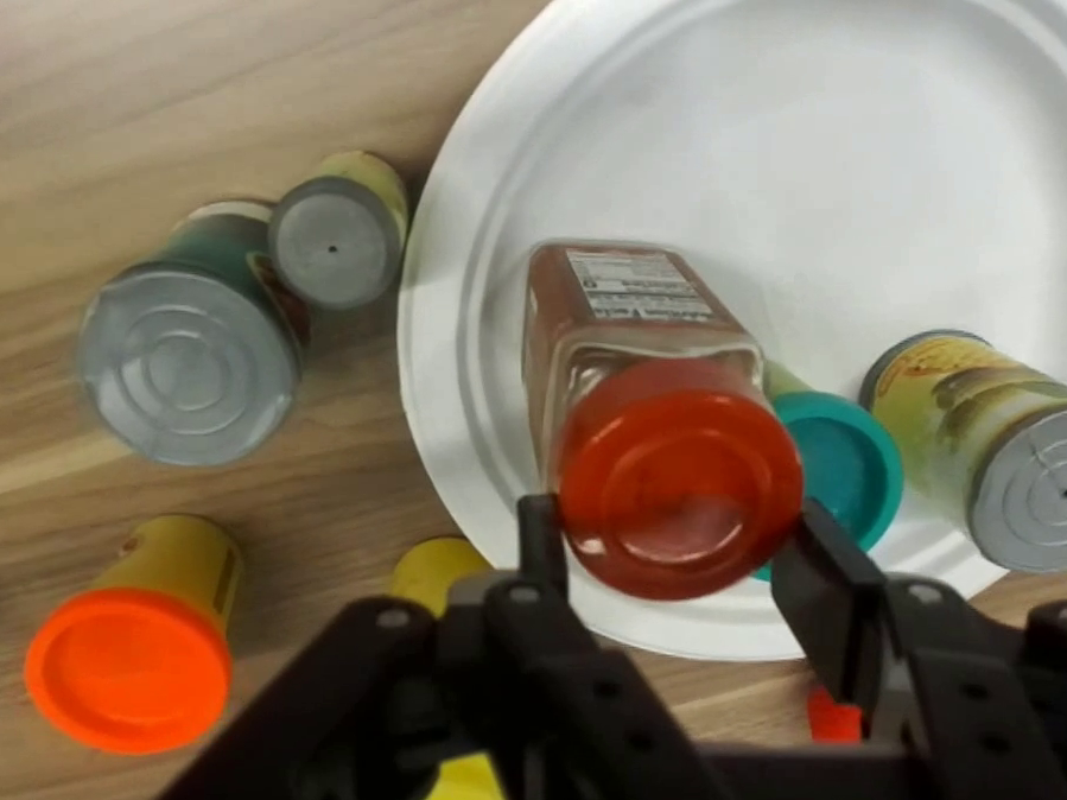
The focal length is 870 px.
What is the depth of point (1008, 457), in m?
0.202
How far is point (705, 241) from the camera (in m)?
0.239
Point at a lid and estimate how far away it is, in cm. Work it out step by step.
Pixel: (127, 660)
Edge pixels: (25, 671), (230, 671)
Size in pixels = 230 - 25 = 205 px
True size ≈ 5.1 cm
Depth = focal length * true size / size in pixels = 870 * 5.1 / 205 = 21.6 cm
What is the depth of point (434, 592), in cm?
25.1
